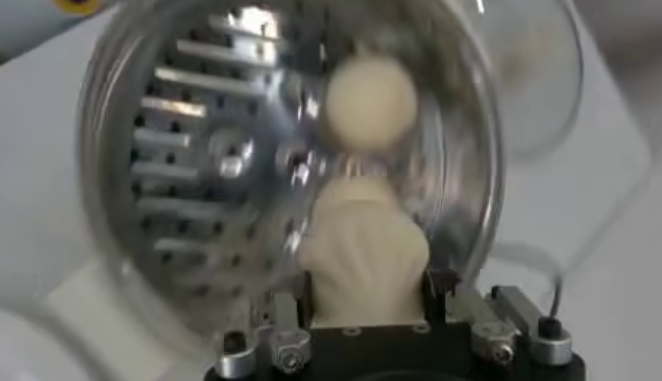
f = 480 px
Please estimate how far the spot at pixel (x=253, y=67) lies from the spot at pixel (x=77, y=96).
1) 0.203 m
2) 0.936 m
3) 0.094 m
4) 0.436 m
1) 0.203 m
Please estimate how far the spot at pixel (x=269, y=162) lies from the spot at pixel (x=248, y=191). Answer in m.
0.028 m.
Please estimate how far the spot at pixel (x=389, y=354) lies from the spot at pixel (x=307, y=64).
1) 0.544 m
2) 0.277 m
2) 0.277 m
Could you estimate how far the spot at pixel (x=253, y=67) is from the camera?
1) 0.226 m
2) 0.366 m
2) 0.366 m
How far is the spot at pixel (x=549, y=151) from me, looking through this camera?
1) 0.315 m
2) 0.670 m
2) 0.670 m
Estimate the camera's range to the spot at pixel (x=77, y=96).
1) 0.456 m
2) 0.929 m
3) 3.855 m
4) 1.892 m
1) 0.456 m
